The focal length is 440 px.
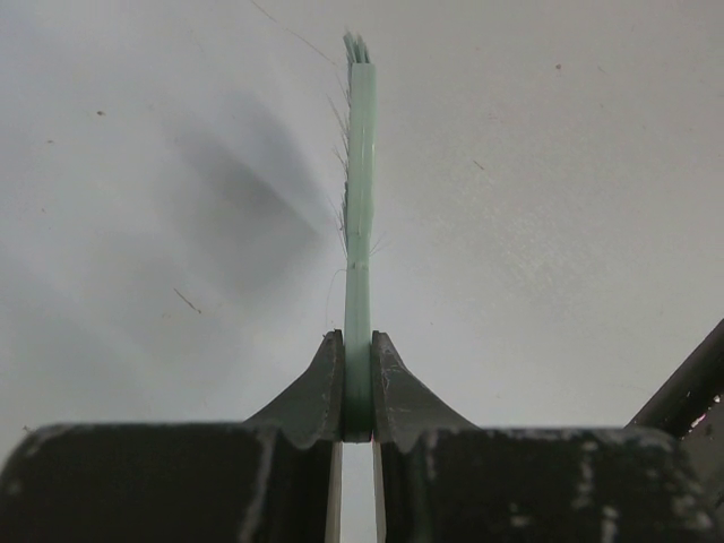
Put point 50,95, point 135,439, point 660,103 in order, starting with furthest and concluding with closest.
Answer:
point 660,103 > point 50,95 > point 135,439

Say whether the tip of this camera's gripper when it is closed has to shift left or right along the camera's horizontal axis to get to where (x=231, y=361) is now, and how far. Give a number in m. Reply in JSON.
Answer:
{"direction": "left", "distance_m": 0.097}

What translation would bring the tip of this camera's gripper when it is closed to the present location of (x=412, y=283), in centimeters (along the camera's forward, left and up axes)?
(18.4, -3.5, 1.3)

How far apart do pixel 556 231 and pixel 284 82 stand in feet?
0.78

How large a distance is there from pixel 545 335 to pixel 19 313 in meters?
0.39

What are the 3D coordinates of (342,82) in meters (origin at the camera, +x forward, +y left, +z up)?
(0.325, 0.019, 0.146)

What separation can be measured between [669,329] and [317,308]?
0.29 metres

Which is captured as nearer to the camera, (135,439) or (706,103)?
(135,439)

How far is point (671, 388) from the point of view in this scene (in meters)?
0.36

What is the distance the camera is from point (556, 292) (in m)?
0.35

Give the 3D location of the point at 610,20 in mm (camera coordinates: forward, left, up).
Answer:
(351, -196, 208)

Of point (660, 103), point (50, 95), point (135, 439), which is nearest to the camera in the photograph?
point (135, 439)

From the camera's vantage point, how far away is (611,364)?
0.35 meters

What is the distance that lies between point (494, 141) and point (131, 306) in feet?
0.97

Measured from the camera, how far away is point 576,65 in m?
0.35

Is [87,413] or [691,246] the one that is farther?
[691,246]

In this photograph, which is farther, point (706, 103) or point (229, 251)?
point (706, 103)

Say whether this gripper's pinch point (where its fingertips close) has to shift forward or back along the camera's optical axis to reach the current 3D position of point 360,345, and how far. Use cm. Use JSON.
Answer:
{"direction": "back", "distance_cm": 2.5}

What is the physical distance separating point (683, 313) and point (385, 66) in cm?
31.5

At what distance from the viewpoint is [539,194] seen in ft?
1.13

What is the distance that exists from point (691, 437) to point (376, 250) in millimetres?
304

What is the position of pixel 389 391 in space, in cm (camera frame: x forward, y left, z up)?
(9.1, -0.4, -2.4)

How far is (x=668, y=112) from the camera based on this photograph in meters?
0.36

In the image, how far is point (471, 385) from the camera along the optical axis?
34.0 cm

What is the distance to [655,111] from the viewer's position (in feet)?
1.17

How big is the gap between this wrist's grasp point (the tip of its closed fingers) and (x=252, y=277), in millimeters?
189

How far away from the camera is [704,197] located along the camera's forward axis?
0.36m
